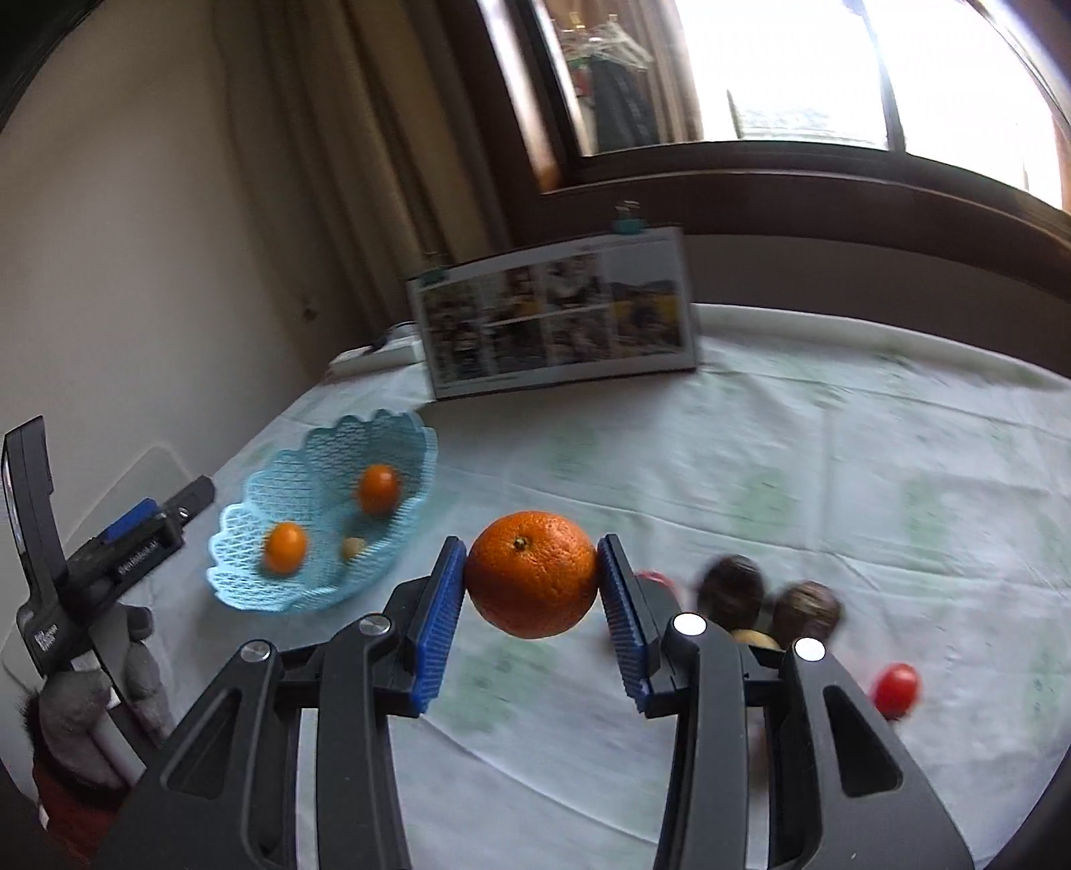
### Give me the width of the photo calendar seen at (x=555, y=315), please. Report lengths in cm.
My estimate is 14.1 centimetres.

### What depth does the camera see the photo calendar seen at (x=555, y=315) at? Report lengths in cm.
39.4 centimetres, roughly.

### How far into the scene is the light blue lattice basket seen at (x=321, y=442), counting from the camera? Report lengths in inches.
Depth: 14.3 inches.

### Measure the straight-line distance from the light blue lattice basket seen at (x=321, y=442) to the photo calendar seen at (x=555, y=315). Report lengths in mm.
My estimate is 262 millimetres.

